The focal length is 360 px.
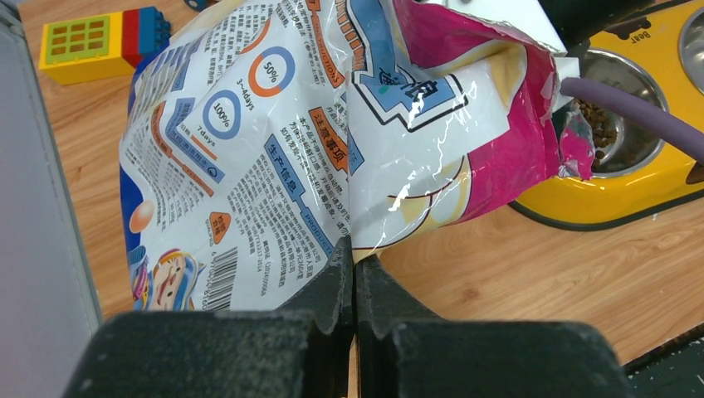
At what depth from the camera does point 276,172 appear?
0.156 meters

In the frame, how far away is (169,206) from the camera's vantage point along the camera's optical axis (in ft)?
0.627

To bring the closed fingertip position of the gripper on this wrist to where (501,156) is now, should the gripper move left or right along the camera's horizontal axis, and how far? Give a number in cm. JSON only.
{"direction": "right", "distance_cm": 5.3}

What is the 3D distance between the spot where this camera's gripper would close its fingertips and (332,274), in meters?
0.048

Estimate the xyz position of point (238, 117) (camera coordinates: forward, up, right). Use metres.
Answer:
(0.161, 0.039, -0.054)

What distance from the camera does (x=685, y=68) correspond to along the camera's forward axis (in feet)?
1.126

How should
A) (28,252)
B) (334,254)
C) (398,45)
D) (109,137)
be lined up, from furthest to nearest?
(109,137), (28,252), (398,45), (334,254)

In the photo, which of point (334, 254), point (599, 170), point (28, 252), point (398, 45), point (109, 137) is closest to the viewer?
point (334, 254)

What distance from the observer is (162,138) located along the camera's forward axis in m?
0.181

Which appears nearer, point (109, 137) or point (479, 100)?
point (479, 100)

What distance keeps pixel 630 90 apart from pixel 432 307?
29.2cm

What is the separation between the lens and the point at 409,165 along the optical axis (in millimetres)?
124

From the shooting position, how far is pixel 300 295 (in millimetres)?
88

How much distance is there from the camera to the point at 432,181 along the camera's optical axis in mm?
124

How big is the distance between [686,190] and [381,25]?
0.378m

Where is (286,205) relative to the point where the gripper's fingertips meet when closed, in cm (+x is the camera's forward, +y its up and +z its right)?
(0.5, 1.6, -3.0)

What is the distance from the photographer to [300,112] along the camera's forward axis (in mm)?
153

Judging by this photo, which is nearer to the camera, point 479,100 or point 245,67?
point 479,100

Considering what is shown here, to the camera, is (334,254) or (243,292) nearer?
(334,254)

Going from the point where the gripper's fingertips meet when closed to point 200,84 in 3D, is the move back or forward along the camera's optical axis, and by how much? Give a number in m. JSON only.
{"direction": "forward", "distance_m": 0.025}

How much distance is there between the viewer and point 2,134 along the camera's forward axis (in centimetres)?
40.7

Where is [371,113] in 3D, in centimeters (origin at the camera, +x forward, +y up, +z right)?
(12.6, 3.2, 0.5)

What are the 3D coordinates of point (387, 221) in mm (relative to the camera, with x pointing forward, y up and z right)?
(121, -6, 10)

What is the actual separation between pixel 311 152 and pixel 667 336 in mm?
381

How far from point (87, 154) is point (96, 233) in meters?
0.098

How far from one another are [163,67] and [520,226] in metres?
0.332

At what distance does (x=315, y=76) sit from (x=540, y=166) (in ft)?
0.320
